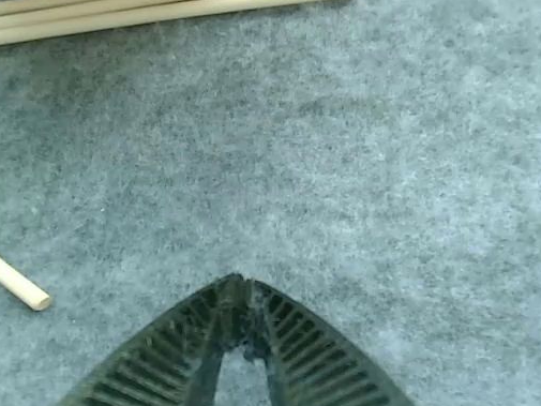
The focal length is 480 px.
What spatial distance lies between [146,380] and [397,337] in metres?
0.079

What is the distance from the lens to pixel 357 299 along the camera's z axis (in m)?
0.146

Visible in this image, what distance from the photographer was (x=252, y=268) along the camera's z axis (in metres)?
0.153

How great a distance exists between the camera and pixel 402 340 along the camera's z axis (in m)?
0.141

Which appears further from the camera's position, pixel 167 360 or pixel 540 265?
pixel 540 265

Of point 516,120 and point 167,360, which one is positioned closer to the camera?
point 167,360

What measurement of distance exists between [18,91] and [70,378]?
0.356 ft

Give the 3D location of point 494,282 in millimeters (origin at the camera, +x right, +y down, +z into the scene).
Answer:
(66, 23, 142)

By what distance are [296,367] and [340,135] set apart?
3.52 inches

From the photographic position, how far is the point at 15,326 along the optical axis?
15.7 centimetres

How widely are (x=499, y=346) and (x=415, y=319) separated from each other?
2.4 centimetres

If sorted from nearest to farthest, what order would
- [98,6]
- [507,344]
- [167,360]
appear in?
[167,360] < [507,344] < [98,6]

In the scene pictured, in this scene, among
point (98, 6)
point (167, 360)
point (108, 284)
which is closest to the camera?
point (167, 360)

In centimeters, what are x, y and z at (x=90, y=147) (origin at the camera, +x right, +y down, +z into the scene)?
(-6.5, -2.0, 17.5)

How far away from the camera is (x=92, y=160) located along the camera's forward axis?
17.3 centimetres

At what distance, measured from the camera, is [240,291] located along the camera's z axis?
0.123m

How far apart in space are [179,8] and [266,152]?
2.69 inches

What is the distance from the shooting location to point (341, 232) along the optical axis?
0.153 meters

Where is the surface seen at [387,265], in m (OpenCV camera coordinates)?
(0.036, 0.019, 0.148)

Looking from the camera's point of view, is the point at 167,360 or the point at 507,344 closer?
the point at 167,360

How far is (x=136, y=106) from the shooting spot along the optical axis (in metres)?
0.177

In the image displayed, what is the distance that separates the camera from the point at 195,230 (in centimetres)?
15.9

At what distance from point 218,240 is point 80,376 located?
0.191ft
